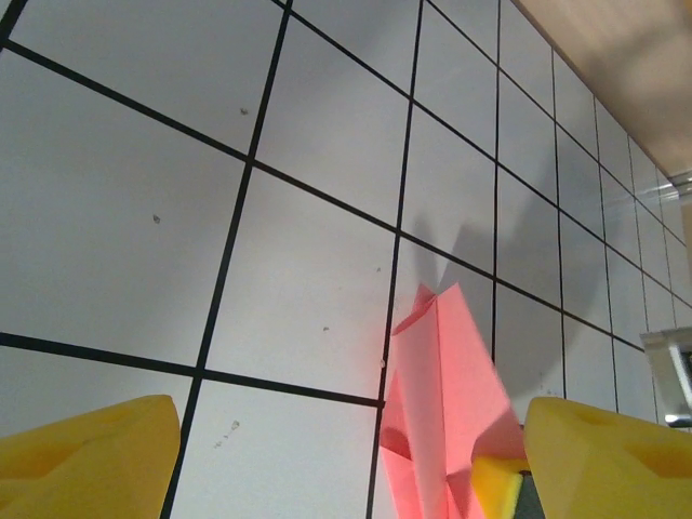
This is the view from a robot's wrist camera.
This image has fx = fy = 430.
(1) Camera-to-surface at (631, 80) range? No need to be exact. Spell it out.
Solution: Fifty-four centimetres
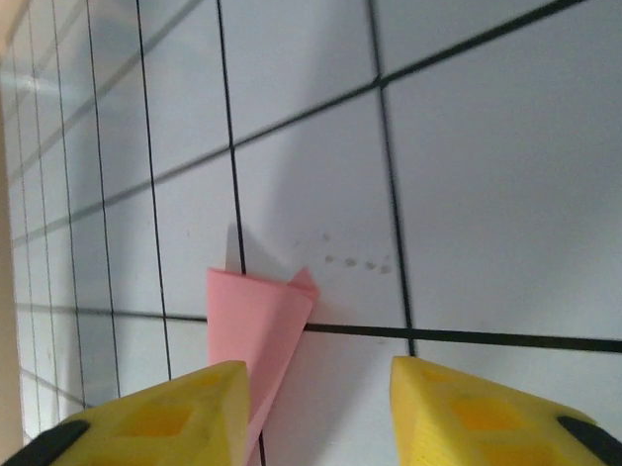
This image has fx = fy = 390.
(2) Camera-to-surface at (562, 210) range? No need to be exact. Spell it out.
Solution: Twelve centimetres
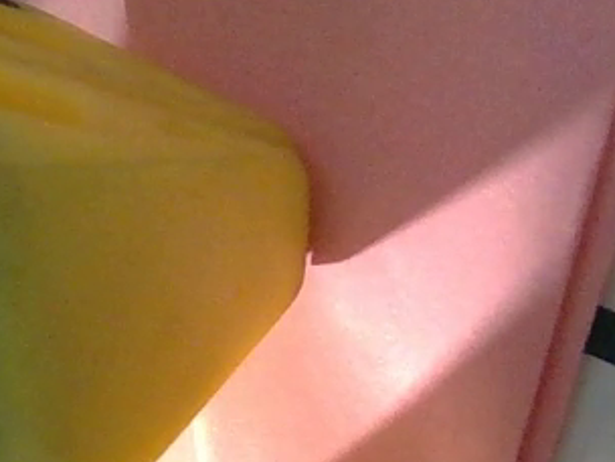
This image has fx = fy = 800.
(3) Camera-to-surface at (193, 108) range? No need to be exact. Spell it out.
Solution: Eight centimetres
